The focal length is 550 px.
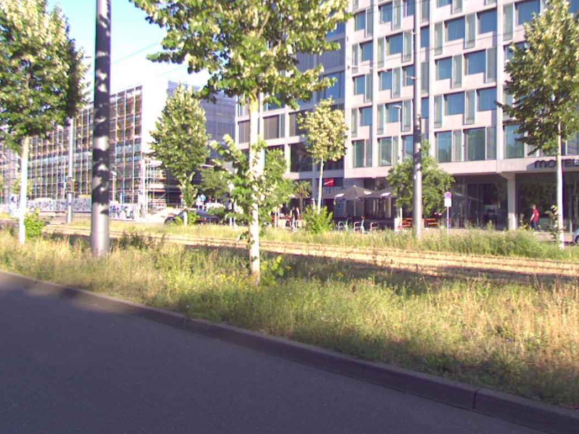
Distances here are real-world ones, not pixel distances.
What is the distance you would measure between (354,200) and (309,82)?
37.1 metres

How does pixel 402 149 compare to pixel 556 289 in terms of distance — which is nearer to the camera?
pixel 556 289

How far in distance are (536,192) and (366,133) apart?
15351 millimetres

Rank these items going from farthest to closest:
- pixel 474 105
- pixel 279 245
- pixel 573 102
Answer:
pixel 474 105, pixel 279 245, pixel 573 102

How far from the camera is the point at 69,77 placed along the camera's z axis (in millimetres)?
15928

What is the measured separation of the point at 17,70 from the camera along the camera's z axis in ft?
51.2

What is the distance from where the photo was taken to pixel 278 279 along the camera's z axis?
31.1ft

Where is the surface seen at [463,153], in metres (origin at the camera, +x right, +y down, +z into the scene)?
(13.19, -4.68, 40.49)

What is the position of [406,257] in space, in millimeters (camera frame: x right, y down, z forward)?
(3153, 1056, 14563)

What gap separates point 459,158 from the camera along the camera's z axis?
1593 inches

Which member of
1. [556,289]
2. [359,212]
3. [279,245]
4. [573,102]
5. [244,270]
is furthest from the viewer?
[359,212]

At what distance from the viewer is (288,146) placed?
57915mm

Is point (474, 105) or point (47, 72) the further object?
point (474, 105)

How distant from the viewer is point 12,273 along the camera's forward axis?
37.1 ft

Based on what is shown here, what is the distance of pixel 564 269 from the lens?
11.5 meters

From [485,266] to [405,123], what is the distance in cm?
3362

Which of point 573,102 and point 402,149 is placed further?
point 402,149

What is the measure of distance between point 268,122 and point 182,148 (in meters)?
31.4

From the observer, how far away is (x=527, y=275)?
1039 cm

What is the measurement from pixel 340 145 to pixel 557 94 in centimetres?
946

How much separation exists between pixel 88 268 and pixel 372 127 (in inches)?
1516

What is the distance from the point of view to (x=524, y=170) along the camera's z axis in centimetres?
3669

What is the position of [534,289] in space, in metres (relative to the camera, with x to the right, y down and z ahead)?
(3.58, 1.03, 7.83)
